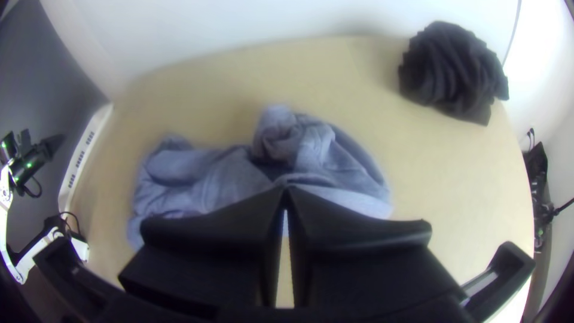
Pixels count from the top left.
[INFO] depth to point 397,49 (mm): 371
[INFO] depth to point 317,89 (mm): 358
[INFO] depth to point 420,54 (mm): 266
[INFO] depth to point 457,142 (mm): 228
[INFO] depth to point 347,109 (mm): 315
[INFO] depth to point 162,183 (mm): 283
